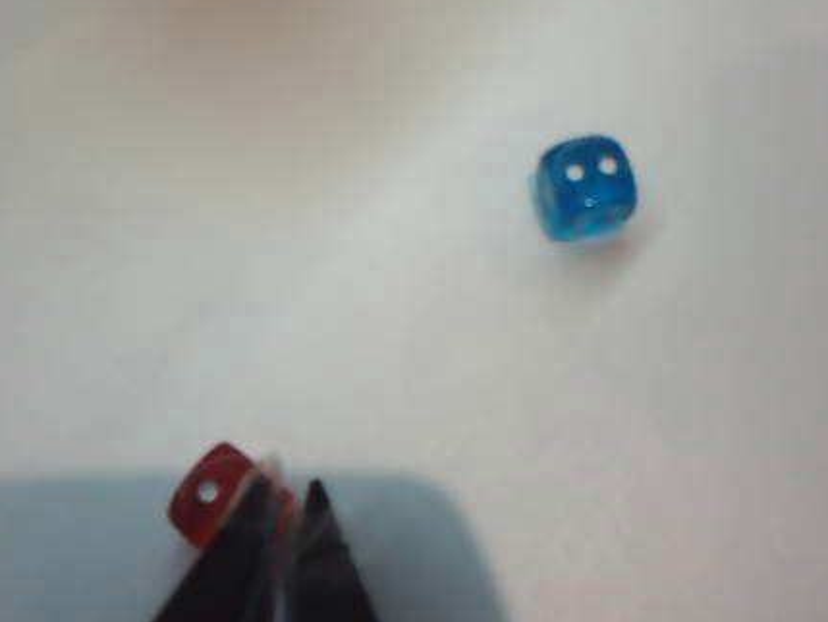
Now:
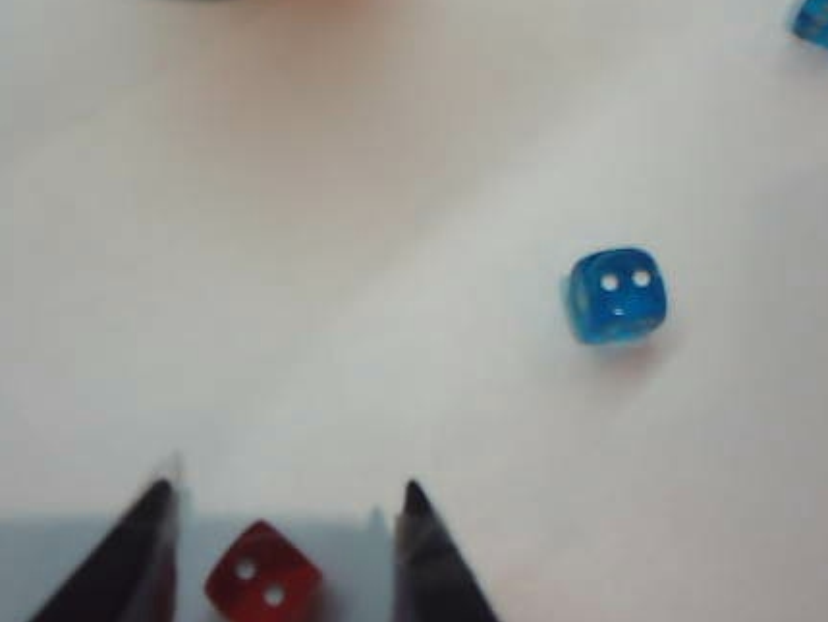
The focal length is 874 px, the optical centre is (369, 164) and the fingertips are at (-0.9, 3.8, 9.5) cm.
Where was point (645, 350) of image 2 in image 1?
[619, 243]
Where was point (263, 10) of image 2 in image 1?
out of view
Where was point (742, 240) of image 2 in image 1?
[716, 121]
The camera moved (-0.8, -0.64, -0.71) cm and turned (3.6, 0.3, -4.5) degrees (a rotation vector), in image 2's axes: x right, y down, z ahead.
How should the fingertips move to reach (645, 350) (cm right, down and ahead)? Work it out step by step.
Same point in image 1: (619, 243)
Lens distortion: small
With the camera's turn undone = (619, 243) rotated by (-3.6, -0.3, 4.5) degrees = (607, 318)
Parallax in x = 607 − 645 = -38 px
Pixels from centre = 607 − 369 = 238 px
Depth = (focal length × move right − pixels from centre × move ahead) / parallax = (874 × (-0.8) − 238 × (-0.71)) / (-38) = (-699.2 − (-168.98)) / (-38) = -530.22 / (-38) = 14.0 cm
Right of the camera = (x − centre x) × depth / focal length = (645 − 369) × 14.0 / 874 = 4.4 cm
Down from the camera = (y − centre y) × depth / focal length = (350 − 164) × 14.0 / 874 = 3.0 cm
From the fingertips = (right, down, depth) − fingertips = (4.4, 3.0, 14.0) − (-0.9, 3.8, 9.5) = (5.3, -0.8, 4.5) cm
Between the fingers? no
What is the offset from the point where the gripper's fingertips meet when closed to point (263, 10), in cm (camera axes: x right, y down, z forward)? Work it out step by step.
Same point in image 1: out of view, so can't triangulate
Estimated depth ≈ 17.1 cm
Right of the camera = (x − centre x) × depth / focal length = (263 − 369) × 17.1 / 874 = -2.1 cm
Down from the camera = (y − centre y) × depth / focal length = (10 − 164) × 17.1 / 874 = -3.0 cm
From the fingertips = (right, down, depth) − fingertips = (-2.1, -3.0, 17.1) − (-0.9, 3.8, 9.5) = (-1.2, -6.8, 7.6) cm
Between the fingers? no
